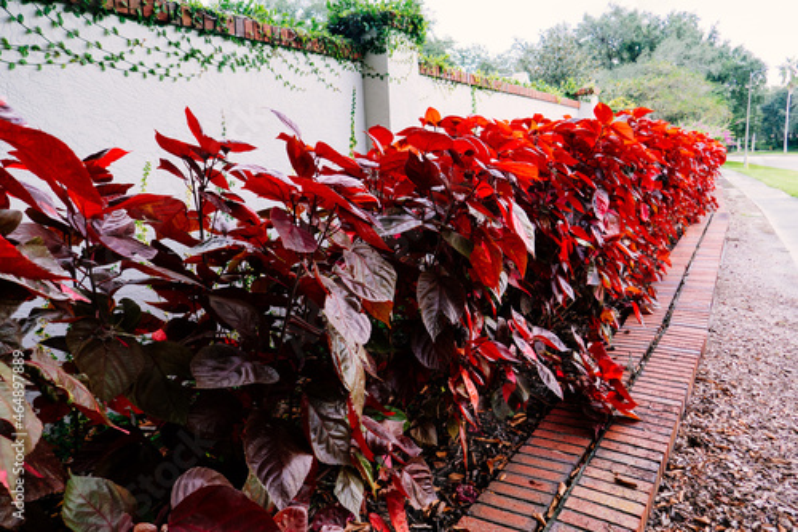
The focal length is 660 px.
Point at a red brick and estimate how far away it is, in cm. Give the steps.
Location: (602, 513)
Edge pixels: (565, 502), (639, 523)
Apparent span = √((639 - 565)² + (523 - 502)²) = 77 px
True span ≈ 17.7 cm
Depth = focal length · true span / apparent span = 660 · 17.7 / 77 = 151.7 cm
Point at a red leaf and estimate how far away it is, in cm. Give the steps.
Location: (276, 459)
Edge pixels: (260, 414), (289, 504)
Apparent span = √((289 - 260)² + (504 - 414)²) = 95 px
True span ≈ 15.0 cm
Depth = focal length · true span / apparent span = 660 · 15.0 / 95 = 104.2 cm
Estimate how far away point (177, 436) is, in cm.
118.8
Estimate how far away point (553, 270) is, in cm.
195.5
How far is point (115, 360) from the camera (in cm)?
101.5
